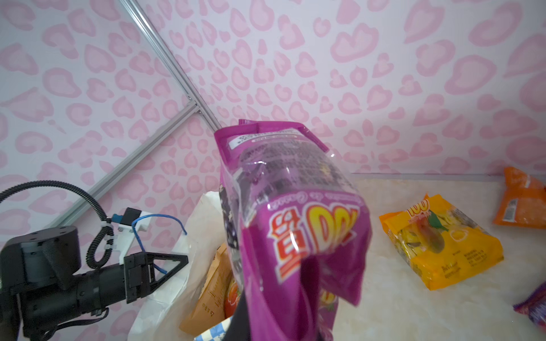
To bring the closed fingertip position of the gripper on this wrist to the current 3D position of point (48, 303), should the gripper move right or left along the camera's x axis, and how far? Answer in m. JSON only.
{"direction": "left", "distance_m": 0.303}

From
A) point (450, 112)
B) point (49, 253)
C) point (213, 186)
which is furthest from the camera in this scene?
point (213, 186)

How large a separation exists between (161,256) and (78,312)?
0.119m

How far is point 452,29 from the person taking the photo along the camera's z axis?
1.135 ft

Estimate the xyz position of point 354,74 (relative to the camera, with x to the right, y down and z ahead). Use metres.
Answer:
(0.206, -0.224, 0.472)

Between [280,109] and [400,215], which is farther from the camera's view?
[280,109]

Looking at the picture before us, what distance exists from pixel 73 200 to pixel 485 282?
96.3 cm

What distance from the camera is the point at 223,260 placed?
1.581ft

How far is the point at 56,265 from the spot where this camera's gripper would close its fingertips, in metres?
0.339

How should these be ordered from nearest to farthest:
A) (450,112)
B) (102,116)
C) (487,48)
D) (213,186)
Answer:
(487,48) → (450,112) → (102,116) → (213,186)

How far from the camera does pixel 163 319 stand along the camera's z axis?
1.074ft

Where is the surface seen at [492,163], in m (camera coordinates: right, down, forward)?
(0.532, -0.018, 0.459)

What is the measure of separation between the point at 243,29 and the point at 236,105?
246 millimetres

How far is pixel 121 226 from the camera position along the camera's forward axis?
0.343 metres

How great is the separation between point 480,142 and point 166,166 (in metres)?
0.921

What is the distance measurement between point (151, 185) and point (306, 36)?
0.660 m

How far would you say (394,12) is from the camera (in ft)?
1.205

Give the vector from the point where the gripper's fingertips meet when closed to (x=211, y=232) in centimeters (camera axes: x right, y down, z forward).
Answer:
(-14.6, 9.0, 37.5)

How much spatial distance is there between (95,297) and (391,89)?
67.8cm

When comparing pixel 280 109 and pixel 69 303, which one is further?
pixel 280 109

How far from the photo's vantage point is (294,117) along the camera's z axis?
644 millimetres

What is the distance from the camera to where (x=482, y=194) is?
0.443 meters

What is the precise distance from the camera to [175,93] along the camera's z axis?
2.409 ft

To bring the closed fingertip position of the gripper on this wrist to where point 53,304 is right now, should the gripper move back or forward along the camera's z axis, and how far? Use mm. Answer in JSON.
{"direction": "forward", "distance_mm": 167}

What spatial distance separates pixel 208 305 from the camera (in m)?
0.392

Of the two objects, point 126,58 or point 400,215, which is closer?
point 400,215

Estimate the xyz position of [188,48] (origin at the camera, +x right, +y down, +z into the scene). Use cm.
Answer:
(-28.1, -39.2, 65.0)
